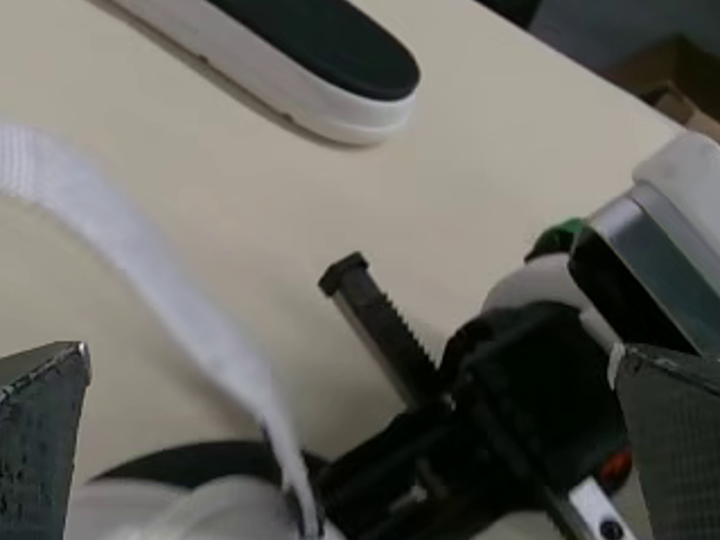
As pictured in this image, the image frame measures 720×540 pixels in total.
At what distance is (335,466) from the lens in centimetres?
20.4

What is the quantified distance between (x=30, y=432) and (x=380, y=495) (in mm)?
131

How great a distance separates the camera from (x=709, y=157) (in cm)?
16.8

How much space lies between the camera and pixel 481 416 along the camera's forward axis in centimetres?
20.1

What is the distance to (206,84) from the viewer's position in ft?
1.23

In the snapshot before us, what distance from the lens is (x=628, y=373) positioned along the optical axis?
111mm

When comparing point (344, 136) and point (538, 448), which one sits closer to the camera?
point (538, 448)

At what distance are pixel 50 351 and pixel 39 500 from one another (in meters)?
0.02

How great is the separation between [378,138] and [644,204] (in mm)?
226

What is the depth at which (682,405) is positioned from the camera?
93 mm

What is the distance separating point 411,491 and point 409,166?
211mm

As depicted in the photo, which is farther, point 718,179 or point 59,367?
point 718,179

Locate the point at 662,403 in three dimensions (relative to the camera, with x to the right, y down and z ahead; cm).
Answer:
(3.3, 1.5, 9.9)

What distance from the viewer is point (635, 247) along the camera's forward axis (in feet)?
0.57

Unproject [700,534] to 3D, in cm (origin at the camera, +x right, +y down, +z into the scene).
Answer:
(3.3, 2.6, 8.8)

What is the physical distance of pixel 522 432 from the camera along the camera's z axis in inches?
7.73

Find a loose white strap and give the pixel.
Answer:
(5, 157)

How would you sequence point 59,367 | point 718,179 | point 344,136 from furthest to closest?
point 344,136
point 718,179
point 59,367
